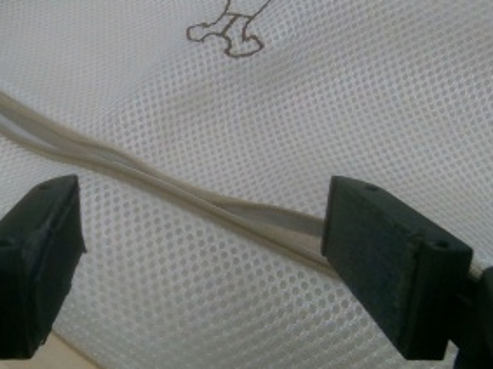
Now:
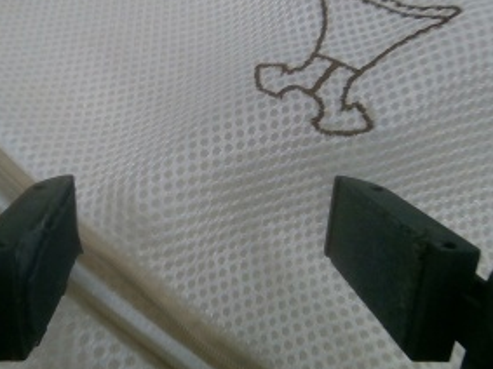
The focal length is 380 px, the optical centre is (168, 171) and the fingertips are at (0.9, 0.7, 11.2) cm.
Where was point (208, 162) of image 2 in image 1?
[161, 86]
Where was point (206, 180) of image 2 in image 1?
[162, 97]
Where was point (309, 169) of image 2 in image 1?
[228, 81]
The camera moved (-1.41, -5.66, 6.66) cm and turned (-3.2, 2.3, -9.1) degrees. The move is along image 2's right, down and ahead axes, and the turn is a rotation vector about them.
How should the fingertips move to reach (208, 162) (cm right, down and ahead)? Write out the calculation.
Same point in image 1: (161, 86)
Lens distortion: small
With the camera's turn undone = (161, 86) rotated by (3.2, -2.3, 9.1) degrees = (161, 62)
Parallax in y = 62 - 162 = -100 px
Pixels from centre = 62 - 171 = -109 px
Depth = (focal length * move down - pixels from centre * move ahead) / parallax = (380 * (-5.66) - (-109) * 6.66) / (-100) = (-2150.8 - (-725.94)) / (-100) = -1424.86 / (-100) = 14.2 cm
Right of the camera = (x - centre x) * depth / focal length = (208 - 168) * 14.2 / 380 = 1.5 cm
Down from the camera = (y - centre y) * depth / focal length = (162 - 171) * 14.2 / 380 = -0.3 cm
Offset = (right, down, depth) - fingertips = (1.5, -0.3, 14.2) - (0.9, 0.7, 11.2) = (0.6, -1.0, 3.0) cm
If I closed now, would that point be between the fingertips? no
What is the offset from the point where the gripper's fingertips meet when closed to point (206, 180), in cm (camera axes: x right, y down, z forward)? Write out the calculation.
Same point in image 1: (162, 97)
Lens distortion: small
With the camera's turn undone = (162, 97) rotated by (3.2, -2.3, 9.1) degrees = (160, 73)
Parallax in y = 73 - 180 = -107 px
Pixels from centre = 73 - 171 = -98 px
Depth = (focal length * move down - pixels from centre * move ahead) / parallax = (380 * (-5.66) - (-98) * 6.66) / (-107) = (-2150.8 - (-652.68)) / (-107) = -1498.12 / (-107) = 14.0 cm
Right of the camera = (x - centre x) * depth / focal length = (206 - 168) * 14.0 / 380 = 1.4 cm
Down from the camera = (y - centre y) * depth / focal length = (180 - 171) * 14.0 / 380 = 0.3 cm
Offset = (right, down, depth) - fingertips = (1.4, 0.3, 14.0) - (0.9, 0.7, 11.2) = (0.5, -0.4, 2.8) cm
If I closed now, would that point be between the fingertips? no
